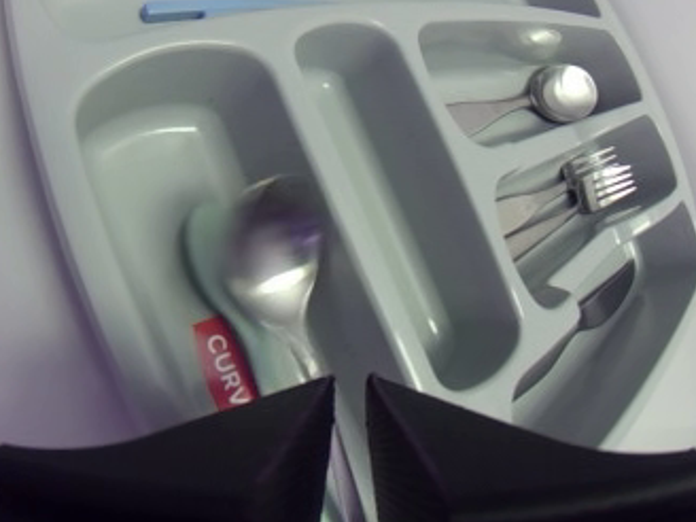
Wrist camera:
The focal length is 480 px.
I need the actual distance from the metal spoon @ 274,257 to the red label @ 223,370, not the on-screen one. Roughly is fine. Answer: 4 centimeters
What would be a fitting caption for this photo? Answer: A gripper reaches into a cutlery tray holding metal utensils.
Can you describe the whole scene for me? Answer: A pale grey-green tray with several compartments is seen from above, with dark gripper fingers at the bottom edge. Spoons, forks and a knife sit in separate sections, and a larger spoon lies in the wide section on the left. One long compartment in the middle is empty.
Which one is more distant from the lens: the metal spoon @ 274,257 or the point at 234,189? Answer: That's the point at 234,189.
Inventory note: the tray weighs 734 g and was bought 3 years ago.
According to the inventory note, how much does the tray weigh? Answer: 734 g
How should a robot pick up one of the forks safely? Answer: Grip it by the handle, away from the tines.
